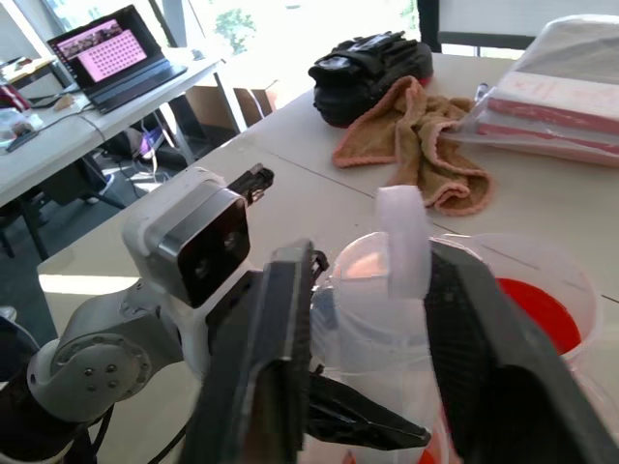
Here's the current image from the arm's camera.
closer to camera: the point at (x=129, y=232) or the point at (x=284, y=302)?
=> The point at (x=284, y=302).
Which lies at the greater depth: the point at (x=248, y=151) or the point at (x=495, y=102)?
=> The point at (x=248, y=151).
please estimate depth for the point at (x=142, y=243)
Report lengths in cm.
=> Approximately 14.8 cm.
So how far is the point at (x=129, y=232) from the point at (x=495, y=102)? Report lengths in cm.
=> Approximately 43.7 cm.
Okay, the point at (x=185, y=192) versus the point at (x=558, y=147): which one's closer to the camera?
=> The point at (x=185, y=192).
